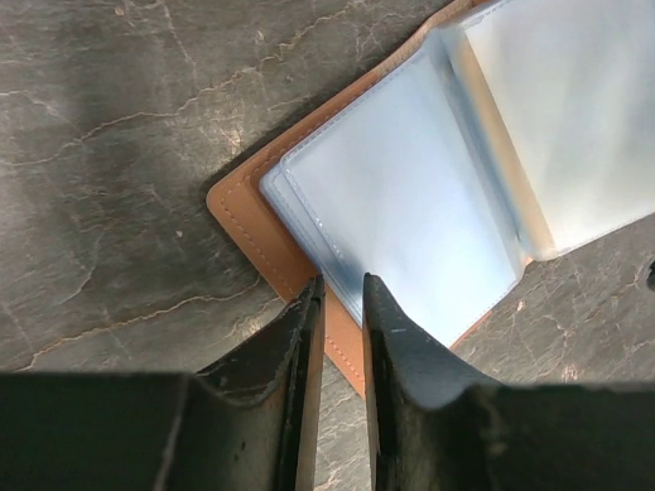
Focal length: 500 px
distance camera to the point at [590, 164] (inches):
6.4
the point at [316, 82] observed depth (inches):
5.3
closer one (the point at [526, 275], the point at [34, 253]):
point at [34, 253]
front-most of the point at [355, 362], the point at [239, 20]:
point at [239, 20]
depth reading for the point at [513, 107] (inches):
6.0
